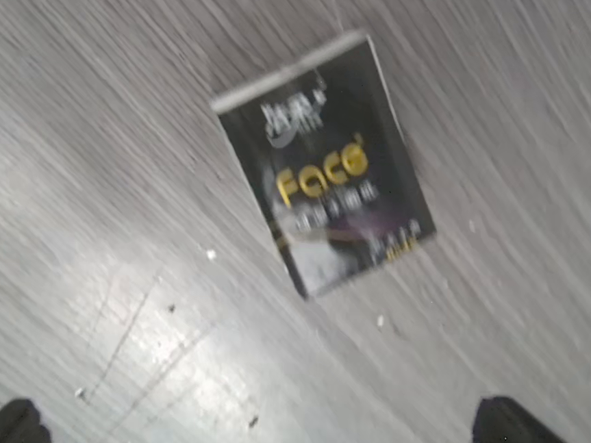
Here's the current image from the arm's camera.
1. Quick one: the surface at (482, 142) nearer the lens than the surface at (66, 129)?
A: No
B: Yes
A: No
2. At what distance from the camera does the surface at (478, 300) appear?
A: 0.112 m
B: 0.185 m
B: 0.185 m
3. Depth of the black Face tissue pack seen at (325, 166) from the viewer?
A: 0.129 m
B: 0.387 m
C: 0.269 m
D: 0.186 m
A: 0.129 m
4. Work out how far the surface at (429, 319) is from the camera's viewpoint.
A: 0.182 m
B: 0.087 m
A: 0.182 m
5. Checking: how far is the surface at (387, 39) from my camera right now?
A: 0.086 m
B: 0.145 m
B: 0.145 m
6. Checking: how far is the surface at (342, 54) from my camera right now?
A: 0.029 m
B: 0.121 m
C: 0.014 m
D: 0.059 m
B: 0.121 m
7. Tell me the distance between the camera and the surface at (24, 84).
A: 0.237 m
B: 0.123 m
B: 0.123 m
